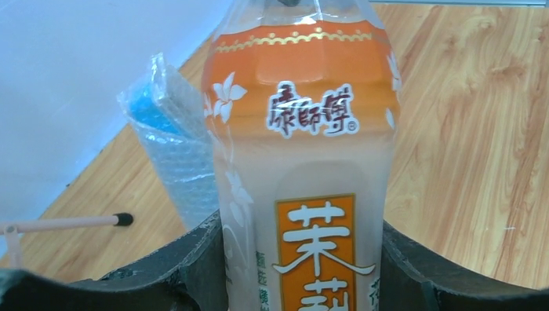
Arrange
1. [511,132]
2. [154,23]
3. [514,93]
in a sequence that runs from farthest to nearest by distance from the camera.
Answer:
[154,23]
[514,93]
[511,132]

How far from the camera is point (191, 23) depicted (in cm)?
77.3

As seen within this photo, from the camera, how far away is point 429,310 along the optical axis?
0.063 metres

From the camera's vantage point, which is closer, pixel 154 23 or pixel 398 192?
pixel 398 192

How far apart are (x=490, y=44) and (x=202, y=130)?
0.450m

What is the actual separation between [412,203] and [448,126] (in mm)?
124

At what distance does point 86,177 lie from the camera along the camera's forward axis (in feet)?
1.990

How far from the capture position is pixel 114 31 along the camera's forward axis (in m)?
0.644

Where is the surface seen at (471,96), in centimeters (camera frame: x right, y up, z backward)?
(26.8, 8.0, -44.2)

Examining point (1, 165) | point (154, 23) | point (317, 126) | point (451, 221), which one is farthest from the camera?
point (154, 23)

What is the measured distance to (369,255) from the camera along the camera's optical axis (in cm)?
9.9

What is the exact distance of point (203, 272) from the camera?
92mm

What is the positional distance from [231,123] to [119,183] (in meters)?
0.536

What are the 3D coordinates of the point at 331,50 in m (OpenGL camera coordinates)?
(0.015, 0.028, -0.090)

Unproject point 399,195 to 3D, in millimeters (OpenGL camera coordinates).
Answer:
(148, -48, -389)

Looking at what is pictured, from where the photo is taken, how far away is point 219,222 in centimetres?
11.5

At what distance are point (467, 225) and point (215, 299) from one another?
1.073 ft

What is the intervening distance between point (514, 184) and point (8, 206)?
72.3 centimetres

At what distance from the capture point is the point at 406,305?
0.252 ft

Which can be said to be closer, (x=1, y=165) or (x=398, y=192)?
(x=398, y=192)

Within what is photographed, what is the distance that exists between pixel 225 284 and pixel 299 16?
8.9 centimetres

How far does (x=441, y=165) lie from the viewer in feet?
1.296

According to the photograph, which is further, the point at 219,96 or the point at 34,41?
the point at 34,41
